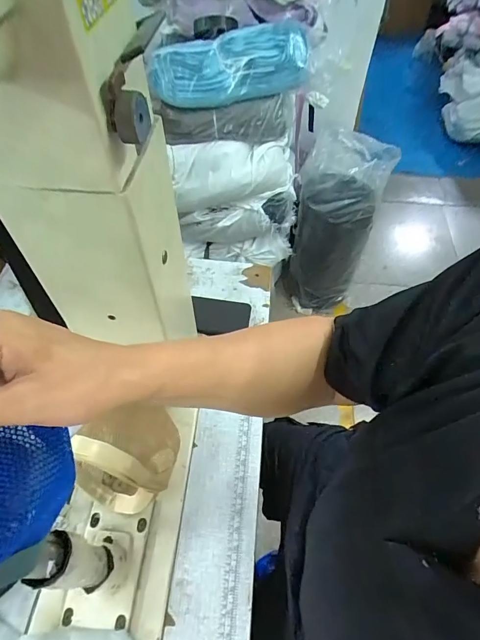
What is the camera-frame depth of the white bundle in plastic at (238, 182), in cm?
120.2
